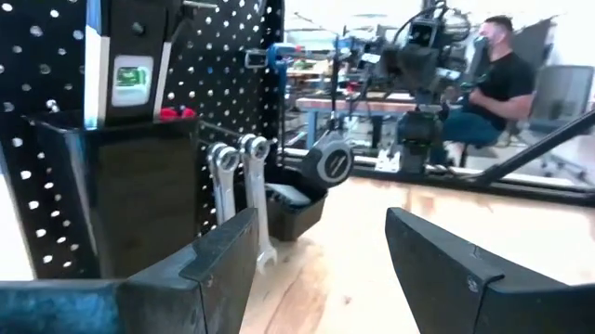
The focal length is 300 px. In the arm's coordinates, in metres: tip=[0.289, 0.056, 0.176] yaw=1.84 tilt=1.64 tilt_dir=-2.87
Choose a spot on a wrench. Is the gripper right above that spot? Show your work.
Wrench: pixel (255, 147)
Spot straight below the gripper: below the picture
Offset right in the picture ≈ -0.051 m
Offset up in the picture ≈ 0.170 m
Picture right, in the arm's axes = (cos(yaw), sin(yaw)) = (cos(1.84), sin(1.84)) = (-0.266, 0.964)
Picture up, in the arm's axes = (-sin(yaw), cos(yaw)) = (-0.964, -0.266)
Move = offset right × picture right + offset up × picture up = -0.051 × (-0.266, 0.964) + 0.170 × (-0.964, -0.266) = (-0.150, -0.094) m
New position = tip + move = (0.289, 0.056) + (-0.150, -0.094) = (0.139, -0.038) m
Length of the move = √((-0.150)² + (-0.094)²) = 0.177 m
Lined up (within 0.02 m)? 0.177 ≥ 0.02, so no
